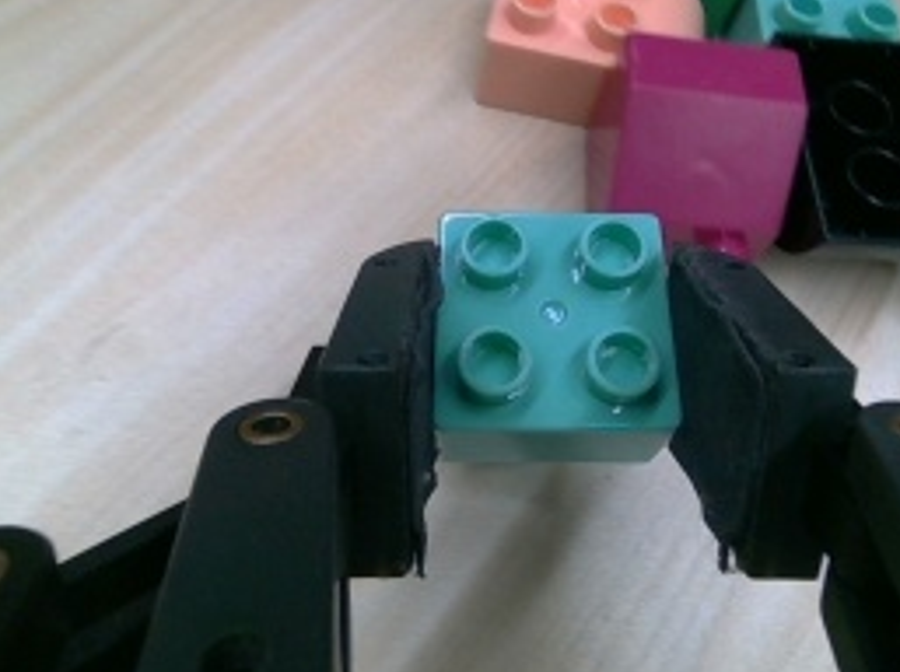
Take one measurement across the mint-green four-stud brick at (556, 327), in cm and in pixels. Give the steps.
Real size ≈ 3.3 cm
Opposite edges: (556, 215), (556, 460)
Apparent size = 460 − 215 = 245 px
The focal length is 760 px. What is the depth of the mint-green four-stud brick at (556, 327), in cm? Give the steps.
Depth = focal length × real size / apparent size = 760 × 3.3 / 245 = 10.2 cm
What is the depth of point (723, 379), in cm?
8.2
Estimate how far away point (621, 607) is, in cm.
11.8
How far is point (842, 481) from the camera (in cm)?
7.4
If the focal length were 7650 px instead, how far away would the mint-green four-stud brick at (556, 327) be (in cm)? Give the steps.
Depth = focal length × real size / apparent size = 7650 × 3.3 / 245 = 103.0 cm
